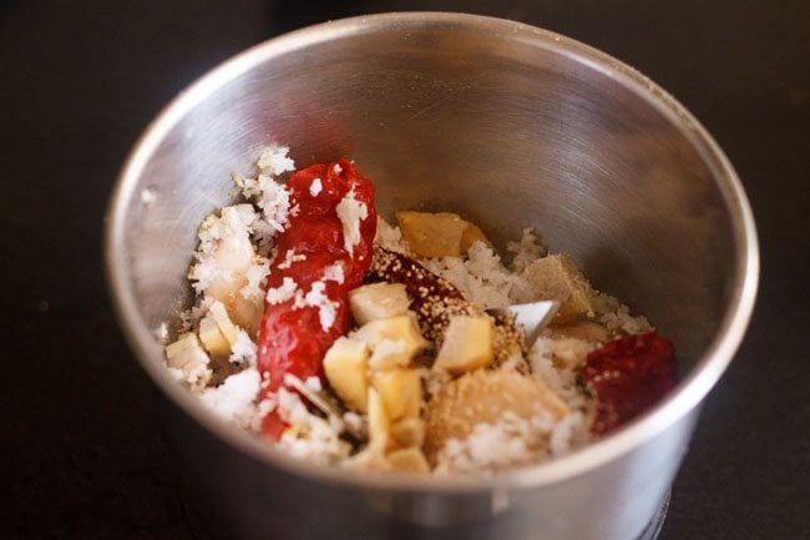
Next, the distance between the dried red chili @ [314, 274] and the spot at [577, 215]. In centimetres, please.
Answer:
5 centimetres
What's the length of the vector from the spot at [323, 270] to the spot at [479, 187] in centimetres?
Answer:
4 centimetres
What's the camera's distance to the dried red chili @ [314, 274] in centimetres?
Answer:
24 centimetres
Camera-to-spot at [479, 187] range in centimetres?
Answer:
27 centimetres
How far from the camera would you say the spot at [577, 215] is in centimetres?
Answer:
26 centimetres
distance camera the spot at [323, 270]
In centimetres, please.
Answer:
24 centimetres
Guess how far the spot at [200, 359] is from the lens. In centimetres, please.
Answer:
24 centimetres
